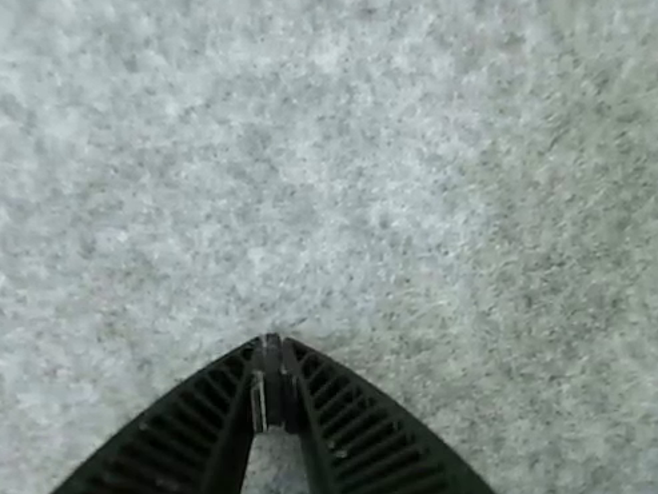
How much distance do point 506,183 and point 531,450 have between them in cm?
7.0

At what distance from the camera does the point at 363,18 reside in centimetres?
14.5

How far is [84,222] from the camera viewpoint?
0.486 ft

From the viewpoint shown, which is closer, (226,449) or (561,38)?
(226,449)

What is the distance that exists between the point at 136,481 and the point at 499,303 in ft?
0.327

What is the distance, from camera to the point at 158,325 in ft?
0.498

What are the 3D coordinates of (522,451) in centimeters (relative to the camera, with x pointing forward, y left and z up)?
(16.0, -5.0, -5.3)

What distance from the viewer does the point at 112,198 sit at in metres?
0.148

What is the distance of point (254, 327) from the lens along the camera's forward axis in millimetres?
152

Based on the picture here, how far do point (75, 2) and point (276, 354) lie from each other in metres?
0.095

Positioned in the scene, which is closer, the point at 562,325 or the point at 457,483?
the point at 457,483

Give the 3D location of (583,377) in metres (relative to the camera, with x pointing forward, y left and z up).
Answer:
(0.158, -0.065, -0.033)

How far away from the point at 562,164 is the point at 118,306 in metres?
0.115

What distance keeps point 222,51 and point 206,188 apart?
33mm

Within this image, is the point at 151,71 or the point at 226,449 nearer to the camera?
the point at 226,449

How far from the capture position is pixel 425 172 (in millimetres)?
150

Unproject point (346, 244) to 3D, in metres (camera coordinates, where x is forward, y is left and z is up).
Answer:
(0.152, -0.004, 0.000)

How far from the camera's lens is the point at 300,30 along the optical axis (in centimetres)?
14.5

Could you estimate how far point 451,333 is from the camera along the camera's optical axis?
15.5 centimetres

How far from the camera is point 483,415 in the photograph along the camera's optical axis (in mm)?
159

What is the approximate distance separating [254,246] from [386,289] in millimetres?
35
